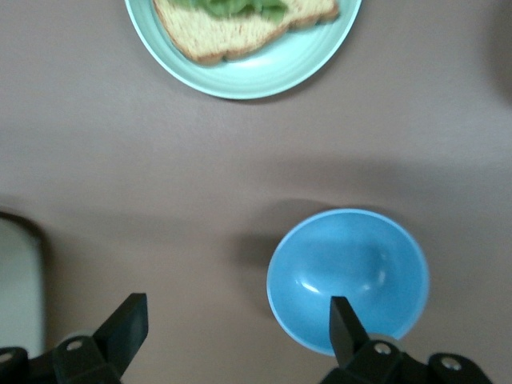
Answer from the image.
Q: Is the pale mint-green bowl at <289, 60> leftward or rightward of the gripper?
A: right
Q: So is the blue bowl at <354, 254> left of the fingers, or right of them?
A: right
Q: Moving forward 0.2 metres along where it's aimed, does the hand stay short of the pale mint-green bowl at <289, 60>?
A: no
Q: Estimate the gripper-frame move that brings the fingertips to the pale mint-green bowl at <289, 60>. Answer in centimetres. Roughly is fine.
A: right 4 centimetres, up 17 centimetres, forward 13 centimetres
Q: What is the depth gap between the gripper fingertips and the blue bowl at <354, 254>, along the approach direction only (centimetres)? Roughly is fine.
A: 14 centimetres
